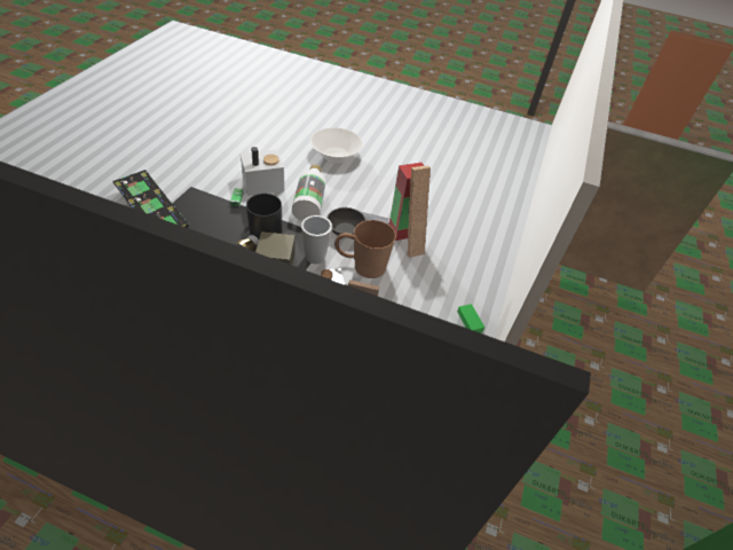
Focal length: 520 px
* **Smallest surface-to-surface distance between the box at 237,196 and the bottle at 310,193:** 133 millimeters
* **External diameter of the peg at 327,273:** 27 millimeters
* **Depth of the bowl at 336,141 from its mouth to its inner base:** 41 millimeters
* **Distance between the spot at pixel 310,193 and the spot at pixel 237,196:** 191 millimeters
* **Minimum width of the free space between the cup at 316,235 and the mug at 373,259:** 11 millimeters
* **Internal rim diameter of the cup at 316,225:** 58 millimeters
